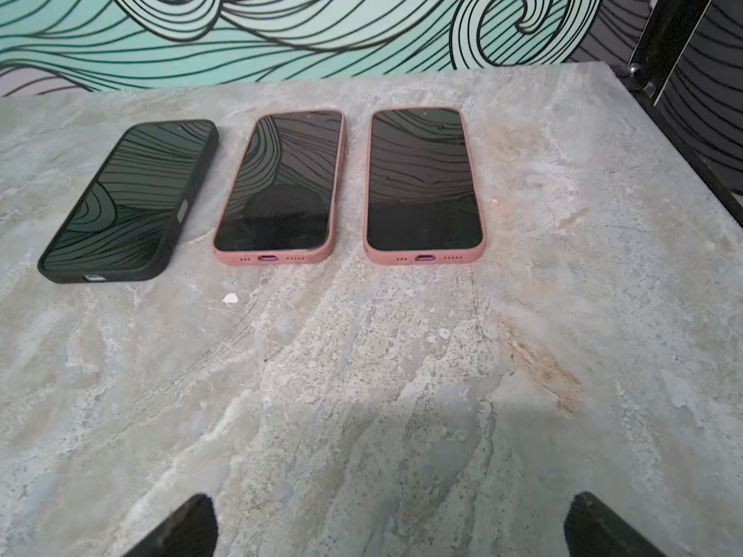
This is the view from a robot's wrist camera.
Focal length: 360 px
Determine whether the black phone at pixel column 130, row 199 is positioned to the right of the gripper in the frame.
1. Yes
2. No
2. No
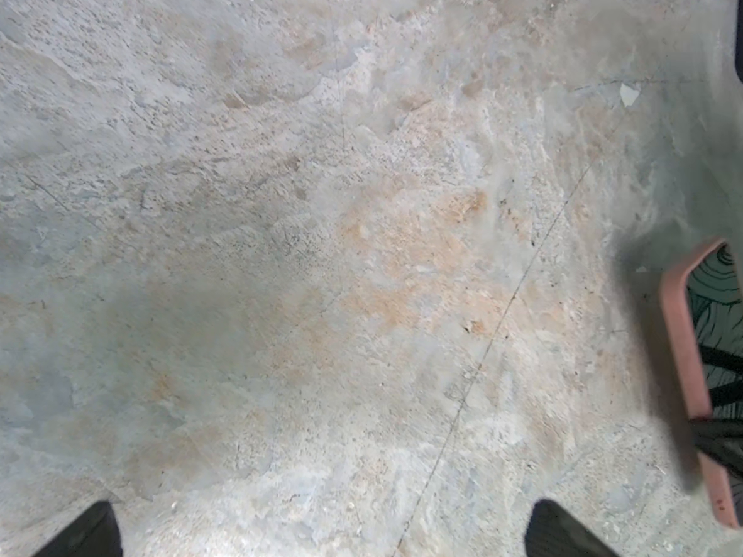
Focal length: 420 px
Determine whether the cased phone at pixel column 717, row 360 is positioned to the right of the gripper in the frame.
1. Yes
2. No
1. Yes
